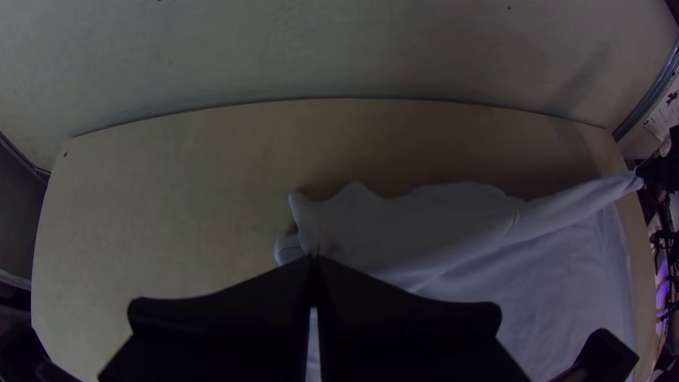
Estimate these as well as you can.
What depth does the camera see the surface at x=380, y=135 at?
11.1 inches
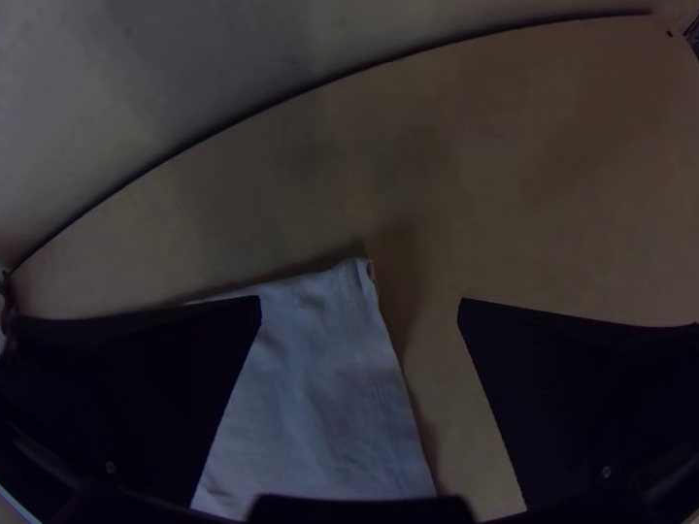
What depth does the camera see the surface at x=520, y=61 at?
5.7 inches
